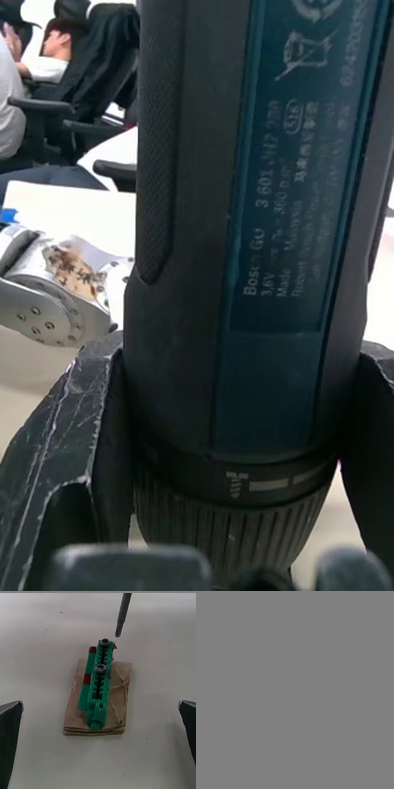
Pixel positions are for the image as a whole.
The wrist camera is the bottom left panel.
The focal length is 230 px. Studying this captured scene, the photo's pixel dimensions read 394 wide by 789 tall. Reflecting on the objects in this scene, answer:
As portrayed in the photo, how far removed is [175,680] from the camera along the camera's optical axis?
0.123 m

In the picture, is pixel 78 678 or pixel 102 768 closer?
pixel 102 768

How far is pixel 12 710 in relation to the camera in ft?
0.289

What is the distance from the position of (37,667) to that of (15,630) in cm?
4.2

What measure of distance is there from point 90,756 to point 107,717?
0.018 meters

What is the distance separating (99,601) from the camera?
7.12 inches

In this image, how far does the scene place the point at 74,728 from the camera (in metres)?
0.096

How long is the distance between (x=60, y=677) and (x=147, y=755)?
59 millimetres

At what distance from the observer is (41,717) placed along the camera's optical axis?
0.344 ft

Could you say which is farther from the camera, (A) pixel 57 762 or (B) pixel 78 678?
(B) pixel 78 678

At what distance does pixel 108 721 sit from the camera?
98 mm

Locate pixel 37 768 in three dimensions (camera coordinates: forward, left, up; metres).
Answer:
(0.088, 0.024, -0.030)

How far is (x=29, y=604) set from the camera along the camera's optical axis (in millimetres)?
176

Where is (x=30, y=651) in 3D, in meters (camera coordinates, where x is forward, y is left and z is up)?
(0.137, 0.041, 0.024)

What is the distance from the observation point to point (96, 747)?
0.313ft

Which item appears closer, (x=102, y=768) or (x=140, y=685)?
(x=102, y=768)

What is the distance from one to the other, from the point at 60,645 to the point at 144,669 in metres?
0.053
